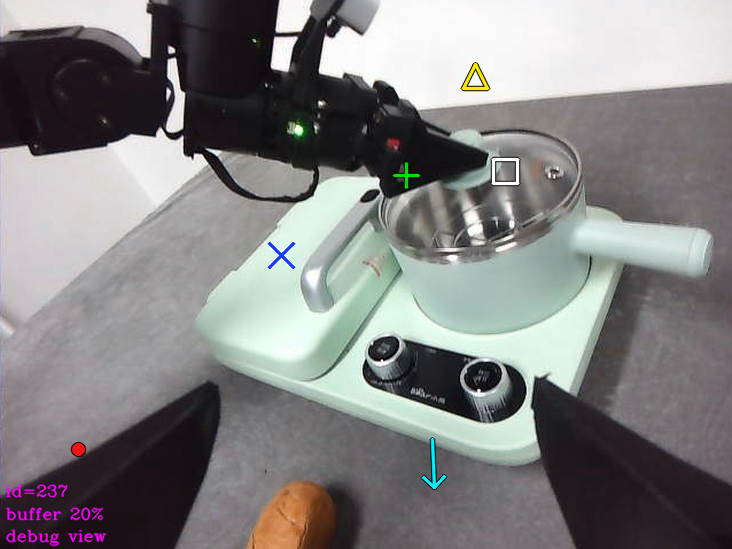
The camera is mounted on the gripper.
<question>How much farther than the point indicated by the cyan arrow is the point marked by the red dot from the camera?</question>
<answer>About 17.1 centimeters.</answer>
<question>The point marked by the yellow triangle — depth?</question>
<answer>About 79.8 centimeters.</answer>
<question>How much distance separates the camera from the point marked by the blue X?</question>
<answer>About 53.8 centimeters.</answer>
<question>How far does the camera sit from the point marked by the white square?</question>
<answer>About 39.1 centimeters.</answer>
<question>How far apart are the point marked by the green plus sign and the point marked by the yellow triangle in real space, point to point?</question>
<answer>About 51.1 centimeters.</answer>
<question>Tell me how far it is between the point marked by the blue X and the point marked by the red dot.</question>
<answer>About 30.3 centimeters.</answer>
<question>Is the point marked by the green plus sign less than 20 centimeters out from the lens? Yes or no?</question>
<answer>No.</answer>
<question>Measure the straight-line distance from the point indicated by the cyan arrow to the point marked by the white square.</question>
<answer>About 24.5 centimeters.</answer>
